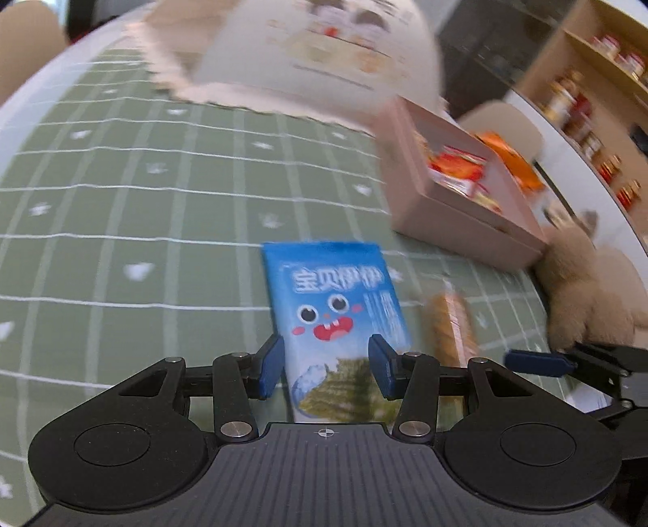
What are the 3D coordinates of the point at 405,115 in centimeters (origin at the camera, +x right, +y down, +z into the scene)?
(9.2, -17.3, 30.5)

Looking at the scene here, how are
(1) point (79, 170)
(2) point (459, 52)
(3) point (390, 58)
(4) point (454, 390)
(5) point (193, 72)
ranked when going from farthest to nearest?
(2) point (459, 52) → (3) point (390, 58) → (5) point (193, 72) → (1) point (79, 170) → (4) point (454, 390)

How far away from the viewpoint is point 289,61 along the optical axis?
0.31 meters

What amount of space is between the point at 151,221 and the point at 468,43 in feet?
6.31

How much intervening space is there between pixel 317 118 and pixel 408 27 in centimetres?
21.9

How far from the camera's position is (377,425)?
0.206ft

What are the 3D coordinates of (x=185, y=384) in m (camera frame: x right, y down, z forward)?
(-0.044, 0.036, 0.082)

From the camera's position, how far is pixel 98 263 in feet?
0.50

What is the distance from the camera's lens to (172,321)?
15.7 cm

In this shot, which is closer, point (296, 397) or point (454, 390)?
point (454, 390)

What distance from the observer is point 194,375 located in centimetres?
8.6

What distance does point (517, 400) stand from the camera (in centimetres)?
6.3

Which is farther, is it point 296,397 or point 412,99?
point 412,99

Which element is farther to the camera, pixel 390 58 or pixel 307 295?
pixel 390 58

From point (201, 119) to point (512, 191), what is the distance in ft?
1.33

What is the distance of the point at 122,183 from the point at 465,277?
1.069 feet

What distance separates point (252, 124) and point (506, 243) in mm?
305

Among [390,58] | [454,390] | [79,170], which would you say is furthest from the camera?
[390,58]

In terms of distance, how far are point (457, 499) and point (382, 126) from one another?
392 mm

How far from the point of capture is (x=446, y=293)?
22.6 centimetres

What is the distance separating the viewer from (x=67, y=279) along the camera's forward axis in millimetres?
137

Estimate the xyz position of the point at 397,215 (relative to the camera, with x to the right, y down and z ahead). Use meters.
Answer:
(0.068, -0.050, 0.278)

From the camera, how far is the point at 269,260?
0.19m
